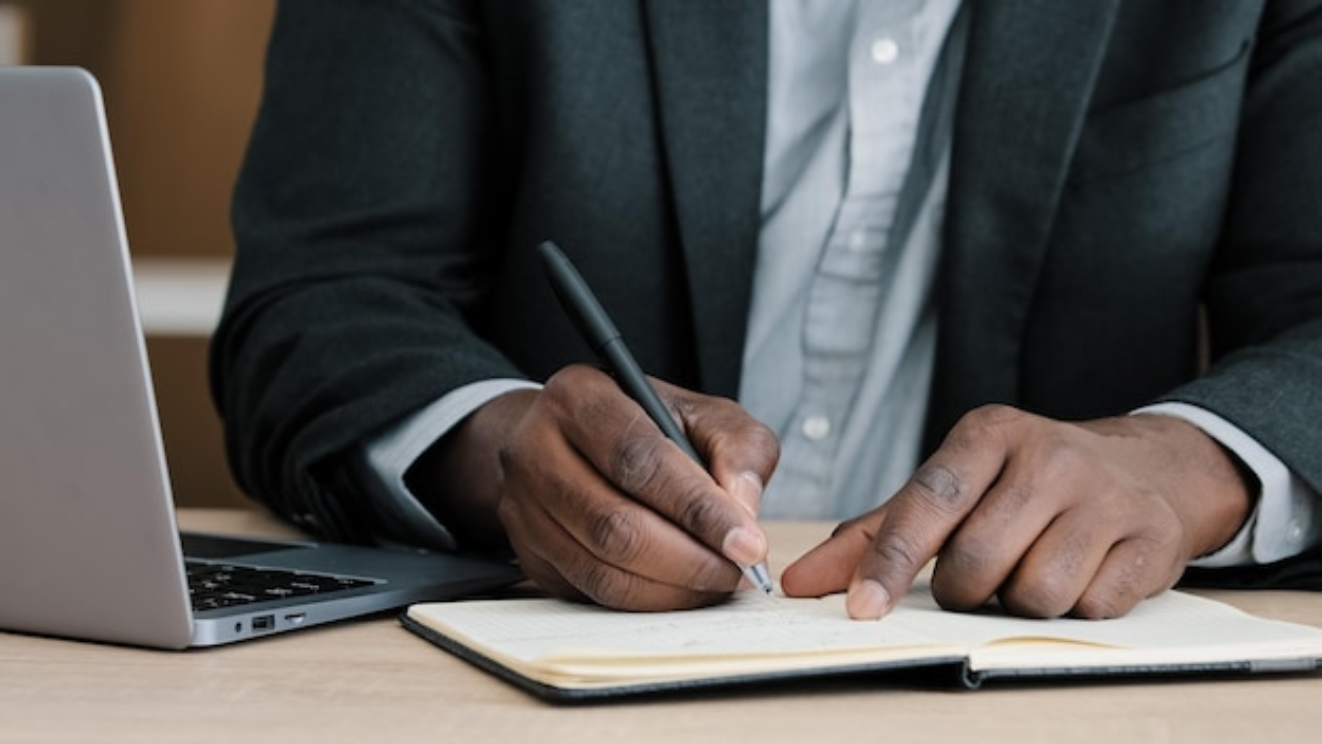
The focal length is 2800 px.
Prompt: Longest side of the pen at (619,360) — how long in millimeters?
Response: 136

Prompt: Of the pen at (619,360) and the shirt cuff at (408,451), which has the smaller depth?
Response: pen

Prompt: Estimate the shirt cuff at (408,451)'s real width, not how big it looks in the image. [millimeters]
Response: 70

